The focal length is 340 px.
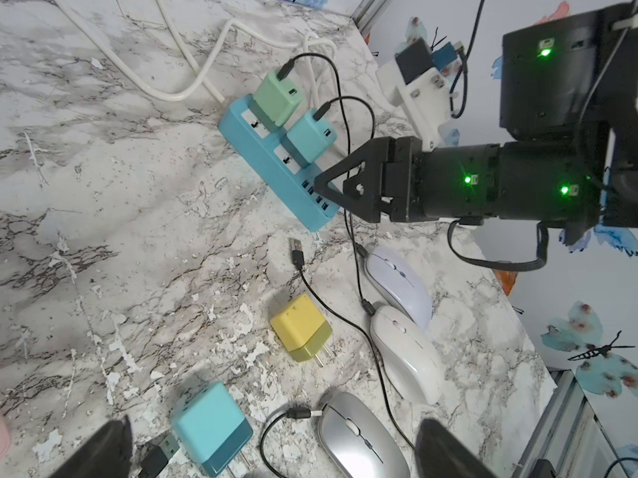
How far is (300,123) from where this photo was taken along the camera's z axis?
1.119 feet

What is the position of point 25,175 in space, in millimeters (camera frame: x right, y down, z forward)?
(-223, -45, 226)

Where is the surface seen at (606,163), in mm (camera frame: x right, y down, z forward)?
(171, -43, 236)

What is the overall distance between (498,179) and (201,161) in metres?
0.26

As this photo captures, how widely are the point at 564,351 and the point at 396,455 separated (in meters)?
0.48

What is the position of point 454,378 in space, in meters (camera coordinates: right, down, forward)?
(0.163, 0.162, 0.450)

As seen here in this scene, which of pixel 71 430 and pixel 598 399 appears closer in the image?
pixel 71 430

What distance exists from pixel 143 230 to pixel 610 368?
73.3 centimetres

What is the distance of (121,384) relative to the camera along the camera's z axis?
218mm

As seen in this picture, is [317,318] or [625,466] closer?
[317,318]

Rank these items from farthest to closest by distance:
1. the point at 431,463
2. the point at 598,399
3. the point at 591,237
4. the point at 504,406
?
the point at 598,399, the point at 591,237, the point at 504,406, the point at 431,463

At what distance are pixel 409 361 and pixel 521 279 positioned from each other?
0.41m

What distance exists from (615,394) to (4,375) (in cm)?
81.4

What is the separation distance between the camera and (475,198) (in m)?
0.26

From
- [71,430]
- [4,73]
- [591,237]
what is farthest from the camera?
[591,237]

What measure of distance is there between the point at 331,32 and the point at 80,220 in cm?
53.7

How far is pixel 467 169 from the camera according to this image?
0.867 feet

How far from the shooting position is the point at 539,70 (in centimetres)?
22.3

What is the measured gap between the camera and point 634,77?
20.9 cm

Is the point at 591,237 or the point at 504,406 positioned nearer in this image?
the point at 504,406

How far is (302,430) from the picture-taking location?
29.5 cm

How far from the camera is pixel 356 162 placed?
30.1 centimetres

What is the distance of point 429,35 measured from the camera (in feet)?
2.23
